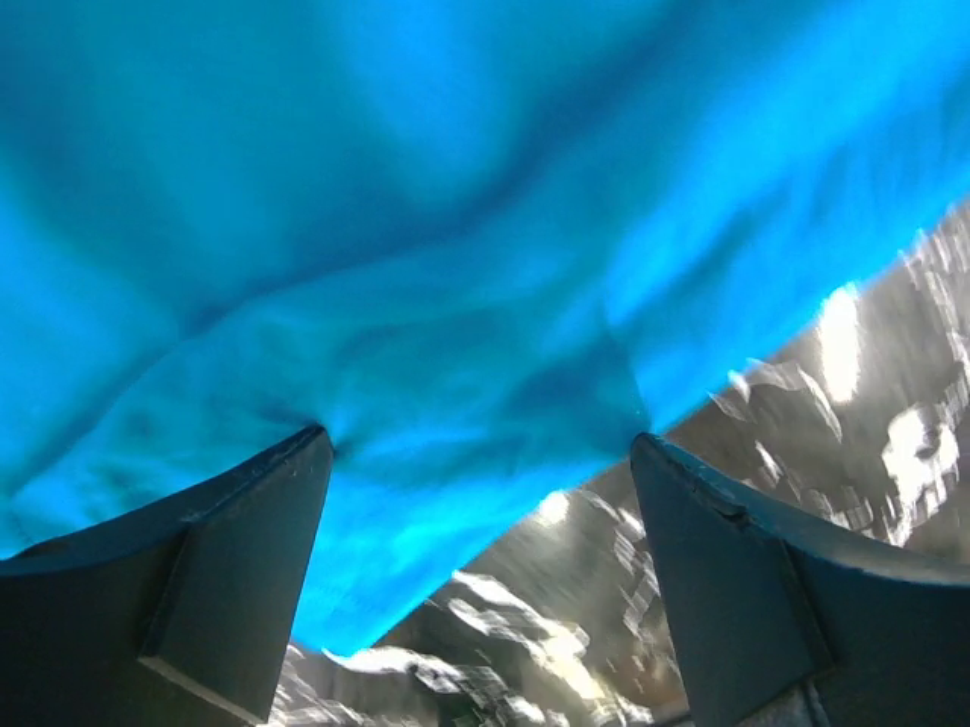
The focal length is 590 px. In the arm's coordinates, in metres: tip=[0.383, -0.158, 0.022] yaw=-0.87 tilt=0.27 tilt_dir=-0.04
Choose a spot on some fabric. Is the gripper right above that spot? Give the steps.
Fabric: pixel (476, 235)
Where the gripper would land: (477, 437)
Error right in the image ≈ 0.001 m
Error up in the image ≈ 0.054 m
Image right, in the arm's axes = (cos(yaw), sin(yaw)) = (cos(-0.87), sin(-0.87)) = (0.645, -0.764)
Image up, in the arm's axes = (-sin(yaw), cos(yaw)) = (0.764, 0.645)
Move = error right · image right + error up · image up = 0.001 · (0.645, -0.764) + 0.054 · (0.764, 0.645) = (0.042, 0.034) m
New position = tip + move = (0.383, -0.158) + (0.042, 0.034) = (0.425, -0.124) m
Length of the move = √(0.042² + 0.034²) = 0.054 m
Lined up (within 0.02 m)? 0.054 ≥ 0.02, so no
